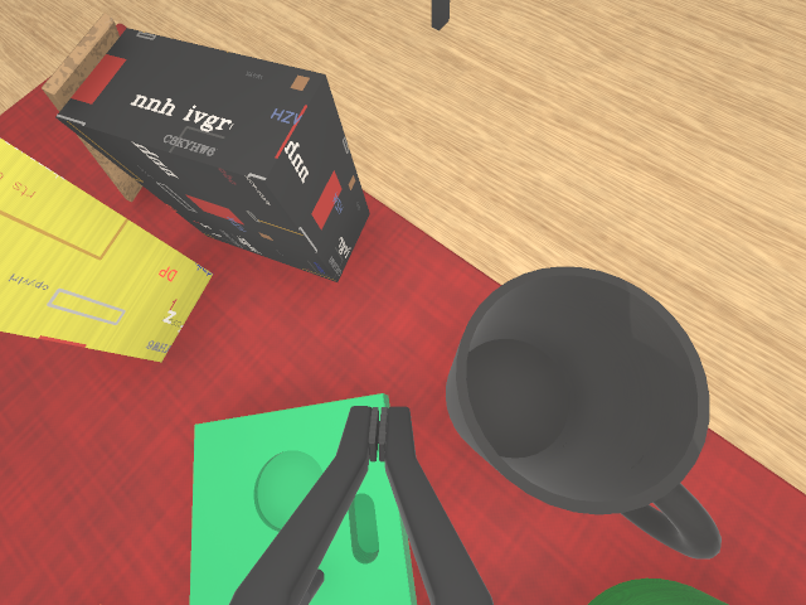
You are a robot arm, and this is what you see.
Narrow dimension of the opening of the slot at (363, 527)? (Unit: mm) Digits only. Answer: 13
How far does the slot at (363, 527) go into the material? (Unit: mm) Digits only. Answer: 13
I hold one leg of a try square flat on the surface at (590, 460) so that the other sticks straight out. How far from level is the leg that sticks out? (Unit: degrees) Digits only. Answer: 0
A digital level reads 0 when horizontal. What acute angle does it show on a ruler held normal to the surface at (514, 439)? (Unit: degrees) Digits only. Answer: 90
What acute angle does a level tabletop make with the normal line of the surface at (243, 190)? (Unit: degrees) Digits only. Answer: 0
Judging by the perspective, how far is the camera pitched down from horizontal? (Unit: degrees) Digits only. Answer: 72
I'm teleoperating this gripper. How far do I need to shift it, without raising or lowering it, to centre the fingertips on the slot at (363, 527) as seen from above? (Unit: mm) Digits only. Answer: 52
